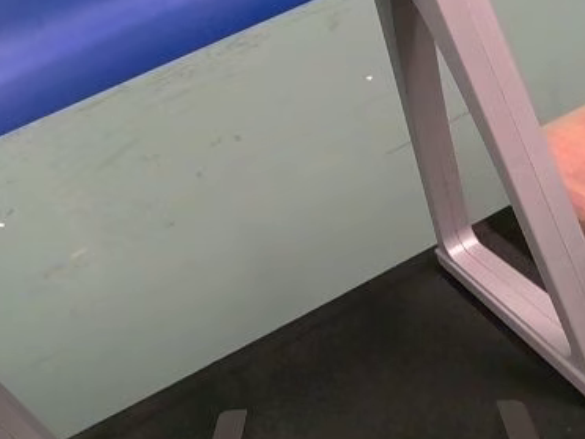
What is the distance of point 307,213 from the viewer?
67.4cm

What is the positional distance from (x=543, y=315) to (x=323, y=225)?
398 mm

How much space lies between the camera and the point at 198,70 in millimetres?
595

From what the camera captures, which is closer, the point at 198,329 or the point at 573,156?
the point at 573,156

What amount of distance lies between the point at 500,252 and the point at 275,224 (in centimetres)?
33.5

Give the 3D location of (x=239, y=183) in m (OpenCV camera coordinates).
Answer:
(-0.053, -0.038, 0.647)

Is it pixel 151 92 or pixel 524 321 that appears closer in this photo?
pixel 524 321

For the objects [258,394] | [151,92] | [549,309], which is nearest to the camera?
[549,309]

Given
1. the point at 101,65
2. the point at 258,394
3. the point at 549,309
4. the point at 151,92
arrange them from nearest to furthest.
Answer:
1. the point at 101,65
2. the point at 549,309
3. the point at 258,394
4. the point at 151,92

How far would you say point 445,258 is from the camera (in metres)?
0.37

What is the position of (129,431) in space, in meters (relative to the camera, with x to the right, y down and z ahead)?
(-0.099, 0.131, 0.401)

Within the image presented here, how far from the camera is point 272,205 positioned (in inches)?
26.11

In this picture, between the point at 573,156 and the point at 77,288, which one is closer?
the point at 573,156

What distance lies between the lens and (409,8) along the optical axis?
27.1 centimetres

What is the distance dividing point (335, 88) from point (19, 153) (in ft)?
1.00

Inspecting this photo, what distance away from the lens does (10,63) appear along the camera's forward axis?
0.742ft

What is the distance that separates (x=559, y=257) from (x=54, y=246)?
20.89 inches

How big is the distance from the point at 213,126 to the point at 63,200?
0.525 feet

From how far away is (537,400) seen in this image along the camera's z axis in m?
0.27

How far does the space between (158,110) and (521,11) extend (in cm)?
39.4

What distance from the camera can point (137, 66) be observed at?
23.1 cm

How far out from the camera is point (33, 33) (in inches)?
8.87

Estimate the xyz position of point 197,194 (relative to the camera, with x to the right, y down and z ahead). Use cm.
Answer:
(-9.5, -2.6, 64.4)
